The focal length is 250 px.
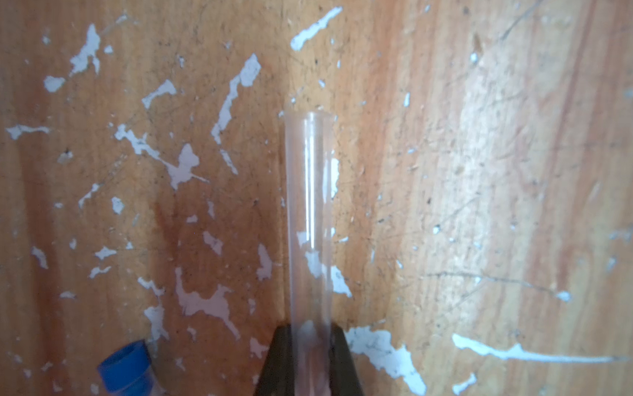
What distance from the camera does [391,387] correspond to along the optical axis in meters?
0.095

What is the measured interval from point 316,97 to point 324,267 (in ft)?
0.184

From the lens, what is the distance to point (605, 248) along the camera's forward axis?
78 millimetres

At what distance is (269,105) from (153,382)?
121 millimetres

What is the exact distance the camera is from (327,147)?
0.280ft

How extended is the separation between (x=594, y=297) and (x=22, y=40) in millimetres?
225

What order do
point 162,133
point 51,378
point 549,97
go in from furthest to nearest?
point 51,378 > point 162,133 > point 549,97

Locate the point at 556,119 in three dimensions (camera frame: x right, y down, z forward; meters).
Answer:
(0.073, -0.022, 0.075)

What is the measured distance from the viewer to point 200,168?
0.095 m

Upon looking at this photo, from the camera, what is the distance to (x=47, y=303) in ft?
0.377

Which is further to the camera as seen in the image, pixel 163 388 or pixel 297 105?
pixel 163 388

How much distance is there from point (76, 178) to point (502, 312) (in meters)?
0.171

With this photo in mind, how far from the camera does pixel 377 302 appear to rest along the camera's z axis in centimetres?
9.1

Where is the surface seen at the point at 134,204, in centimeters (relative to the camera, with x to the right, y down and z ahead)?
(-7.4, 0.2, 10.1)

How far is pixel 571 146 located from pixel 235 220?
0.113 meters

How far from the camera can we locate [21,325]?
0.391 ft

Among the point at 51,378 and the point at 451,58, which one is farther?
the point at 51,378

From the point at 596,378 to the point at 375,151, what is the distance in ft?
0.339

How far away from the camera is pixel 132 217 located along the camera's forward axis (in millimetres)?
102

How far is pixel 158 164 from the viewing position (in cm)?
9.7

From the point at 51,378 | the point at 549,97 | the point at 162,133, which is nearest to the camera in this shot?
the point at 549,97

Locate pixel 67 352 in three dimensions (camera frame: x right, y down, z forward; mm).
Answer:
(-118, 68, 117)

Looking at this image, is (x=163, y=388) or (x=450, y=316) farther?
(x=163, y=388)
